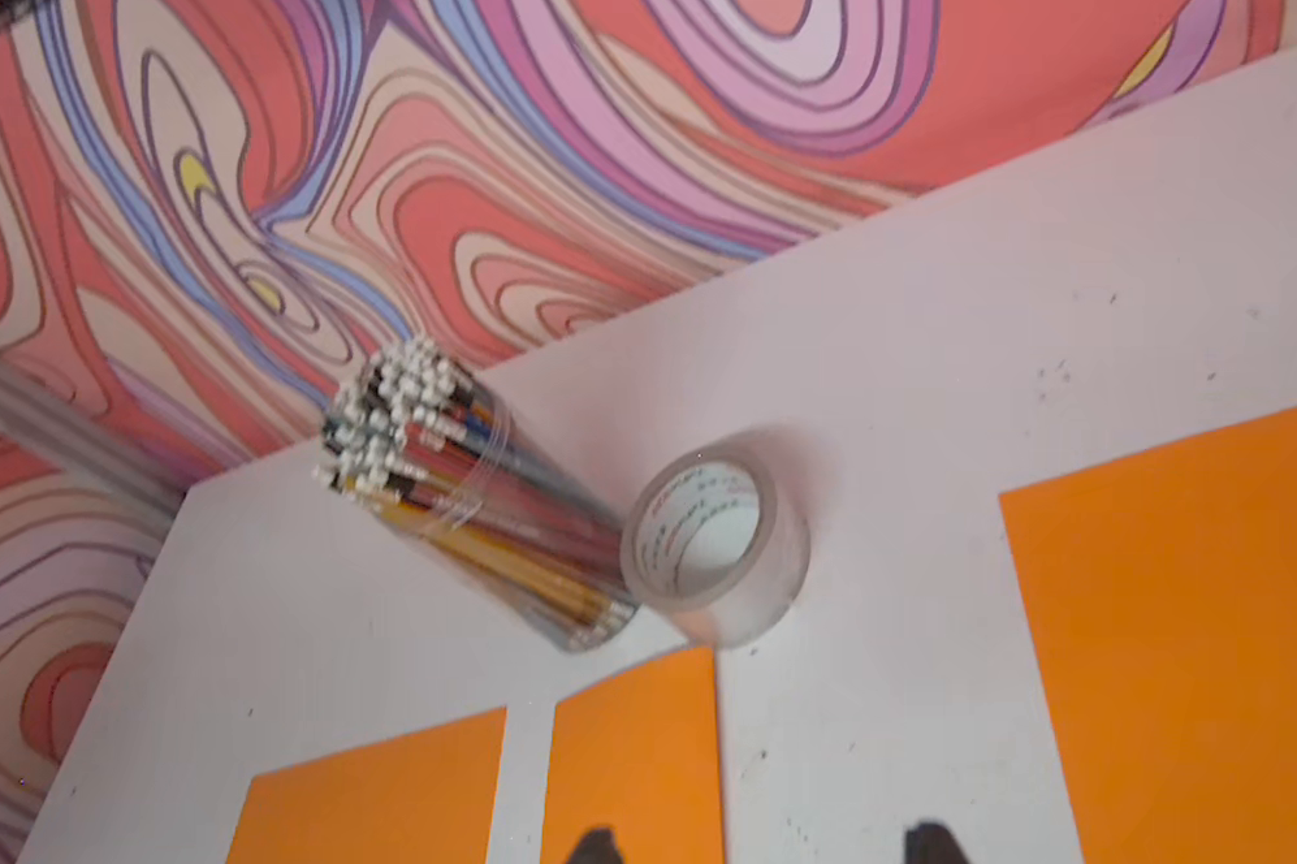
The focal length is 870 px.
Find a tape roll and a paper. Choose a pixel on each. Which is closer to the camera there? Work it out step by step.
Tape roll: pixel (712, 536), depth ≈ 52.9 cm
Paper: pixel (634, 731), depth ≈ 47.8 cm
Depths: 47.8 < 52.9
Answer: paper
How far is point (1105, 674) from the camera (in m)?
0.39
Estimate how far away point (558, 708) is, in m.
0.51
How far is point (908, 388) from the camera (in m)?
0.54
